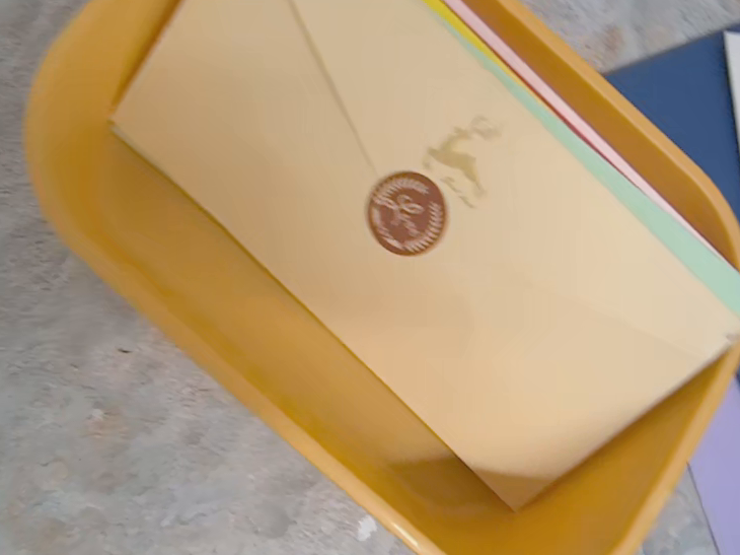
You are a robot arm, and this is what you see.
Operator: I want to know how far the pale yellow paper envelope seen at column 304, row 85 is from the round brown seal seen at column 405, row 200. Tell me briefly.
Robot: Around 5.3 cm.
Operator: How wide do my fingers need to spread to hold the round brown seal seen at column 405, row 200? Answer in a sentence.
Robot: It's about 2.9 cm across.
